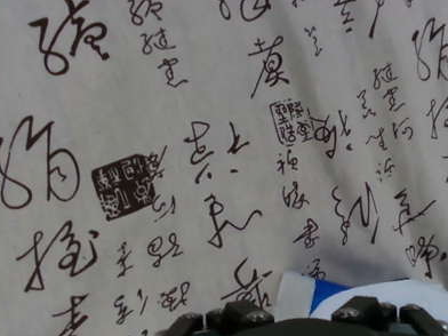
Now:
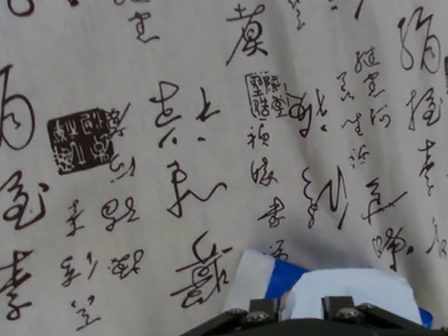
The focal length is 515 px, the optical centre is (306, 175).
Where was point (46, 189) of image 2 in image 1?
[96, 235]
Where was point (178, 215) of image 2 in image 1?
[219, 245]
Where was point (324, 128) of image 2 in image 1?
[349, 147]
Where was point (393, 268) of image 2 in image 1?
[429, 275]
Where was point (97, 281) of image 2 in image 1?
[149, 316]
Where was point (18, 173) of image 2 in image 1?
[69, 222]
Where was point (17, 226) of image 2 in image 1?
[72, 273]
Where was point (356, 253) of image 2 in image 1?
[391, 264]
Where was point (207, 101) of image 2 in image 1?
[236, 134]
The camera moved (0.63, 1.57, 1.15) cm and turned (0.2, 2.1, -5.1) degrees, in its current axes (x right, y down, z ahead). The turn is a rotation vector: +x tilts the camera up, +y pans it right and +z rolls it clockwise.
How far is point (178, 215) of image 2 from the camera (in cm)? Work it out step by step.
Same point in image 1: (219, 245)
Lens distortion: small
Corrected for the turn = (219, 245) rotated by (-0.2, -2.1, 5.1) degrees = (193, 238)
Parallax in y = 238 - 215 = 23 px
Pixels from centre = 238 - 175 = 63 px
Depth = (focal length * move down - pixels from centre * move ahead) / parallax = (515 * 1.57 - 63 * 1.15) / 23 = (808.55 - 72.45) / 23 = 736.1 / 23 = 32.0 cm
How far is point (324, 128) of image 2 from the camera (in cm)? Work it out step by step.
Same point in image 1: (349, 147)
Lens distortion: small
Corrected for the turn = (349, 147) rotated by (-0.2, -2.1, 5.1) degrees = (332, 152)
Parallax in y = 152 - 128 = 24 px
Pixels from centre = 152 - 175 = -23 px
Depth = (focal length * move down - pixels from centre * move ahead) / parallax = (515 * 1.57 - (-23) * 1.15) / 24 = (808.55 - (-26.45)) / 24 = 835 / 24 = 34.8 cm
